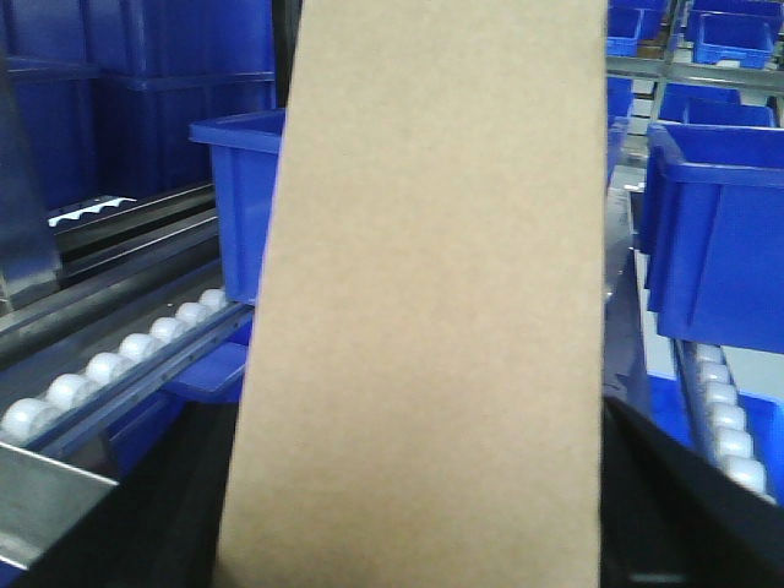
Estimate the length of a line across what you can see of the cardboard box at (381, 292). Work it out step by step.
Physical span ≈ 5.0 cm
Opposite edges: (259, 291), (602, 296)
Apparent span = √((602 − 259)² + (296 − 291)²) = 343 px
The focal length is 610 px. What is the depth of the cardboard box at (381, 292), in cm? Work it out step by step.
Distance = focal length × physical span / apparent span = 610 × 5.0 / 343 = 8.9 cm
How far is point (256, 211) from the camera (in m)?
0.583
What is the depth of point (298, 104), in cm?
9.4
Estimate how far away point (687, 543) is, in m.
0.078
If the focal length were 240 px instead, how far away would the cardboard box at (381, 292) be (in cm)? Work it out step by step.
Distance = focal length × physical span / apparent span = 240 × 5.0 / 343 = 3.5 cm
